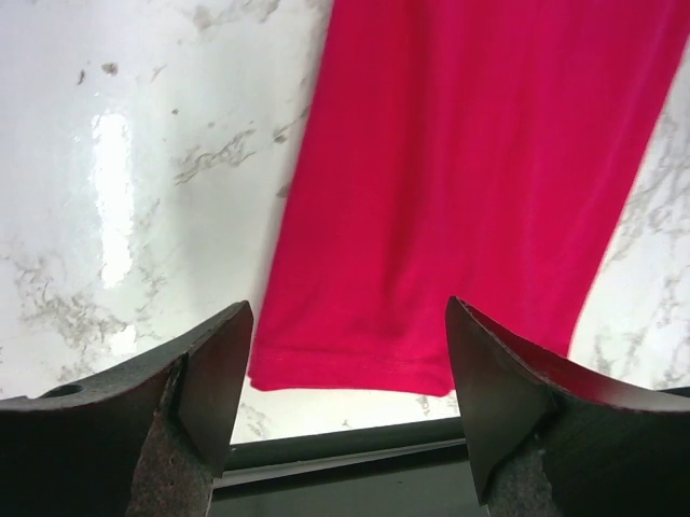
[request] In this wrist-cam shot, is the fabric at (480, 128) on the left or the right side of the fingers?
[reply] Right.
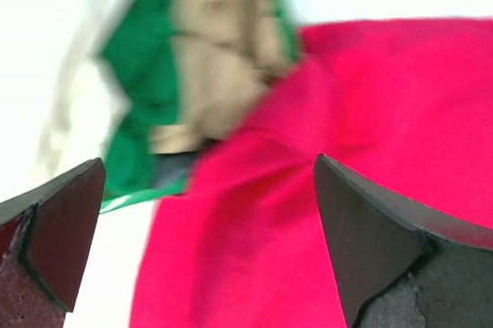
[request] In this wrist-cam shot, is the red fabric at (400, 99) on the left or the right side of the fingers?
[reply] Right.
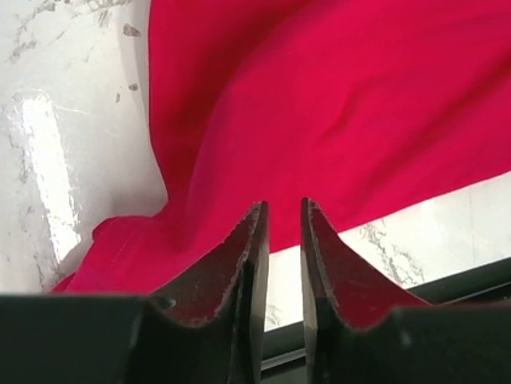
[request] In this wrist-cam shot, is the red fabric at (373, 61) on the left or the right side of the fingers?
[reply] Right.
